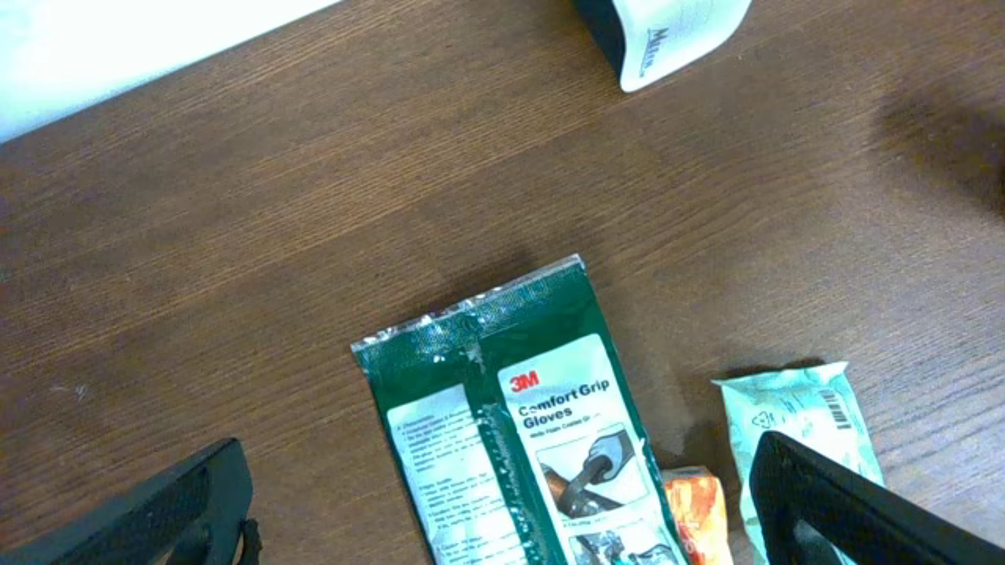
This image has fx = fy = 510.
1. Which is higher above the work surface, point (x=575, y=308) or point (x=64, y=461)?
Point (x=575, y=308)
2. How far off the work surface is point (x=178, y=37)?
About 1.9 cm
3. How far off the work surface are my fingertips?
About 21.0 cm
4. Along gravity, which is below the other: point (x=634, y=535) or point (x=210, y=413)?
Point (x=210, y=413)
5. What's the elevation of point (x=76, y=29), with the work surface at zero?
About 4.9 cm
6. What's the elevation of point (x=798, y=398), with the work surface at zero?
About 2.5 cm
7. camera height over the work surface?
About 30.9 cm
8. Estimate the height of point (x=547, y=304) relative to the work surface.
About 3.0 cm
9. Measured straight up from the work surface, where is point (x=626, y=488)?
About 3.5 cm
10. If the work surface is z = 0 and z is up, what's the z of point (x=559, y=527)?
About 2.7 cm
